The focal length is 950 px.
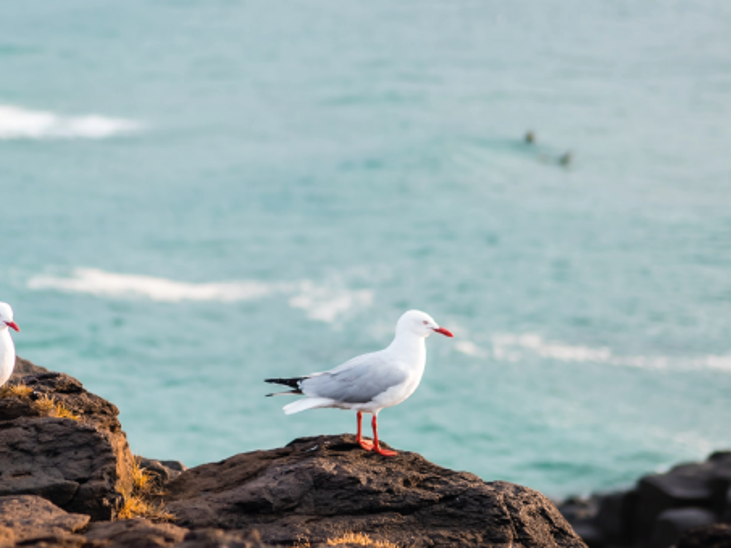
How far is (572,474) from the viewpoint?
34362 millimetres

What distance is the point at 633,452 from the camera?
35721 mm

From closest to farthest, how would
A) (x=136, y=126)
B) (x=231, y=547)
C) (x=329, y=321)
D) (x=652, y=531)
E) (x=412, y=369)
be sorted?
1. (x=231, y=547)
2. (x=412, y=369)
3. (x=652, y=531)
4. (x=329, y=321)
5. (x=136, y=126)

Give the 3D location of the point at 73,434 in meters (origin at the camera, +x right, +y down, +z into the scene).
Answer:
(-3.17, 1.74, 10.20)

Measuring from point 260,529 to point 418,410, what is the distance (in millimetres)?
30160

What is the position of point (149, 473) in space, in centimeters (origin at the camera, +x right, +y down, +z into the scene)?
(-259, 239, 1131)

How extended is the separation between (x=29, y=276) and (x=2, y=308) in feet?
130

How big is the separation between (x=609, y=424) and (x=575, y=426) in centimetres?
131

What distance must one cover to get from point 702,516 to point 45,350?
28.2 meters

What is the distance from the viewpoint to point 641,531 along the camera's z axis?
25.1 meters

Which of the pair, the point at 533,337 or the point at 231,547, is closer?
the point at 231,547

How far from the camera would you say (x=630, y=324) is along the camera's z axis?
46.3m

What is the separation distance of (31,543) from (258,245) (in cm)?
4642

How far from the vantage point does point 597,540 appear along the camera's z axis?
25.6m

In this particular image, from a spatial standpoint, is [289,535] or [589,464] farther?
[589,464]

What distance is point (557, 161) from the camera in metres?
70.8

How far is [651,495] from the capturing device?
25.1 m

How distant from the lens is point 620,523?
1006 inches

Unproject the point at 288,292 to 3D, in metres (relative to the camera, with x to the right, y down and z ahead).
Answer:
(-3.90, 0.94, 47.83)

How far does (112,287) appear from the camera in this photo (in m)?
47.7

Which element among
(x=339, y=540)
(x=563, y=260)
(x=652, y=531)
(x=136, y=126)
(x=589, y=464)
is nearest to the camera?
(x=339, y=540)

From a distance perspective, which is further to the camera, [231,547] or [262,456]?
[262,456]

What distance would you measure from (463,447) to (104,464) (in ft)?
92.5
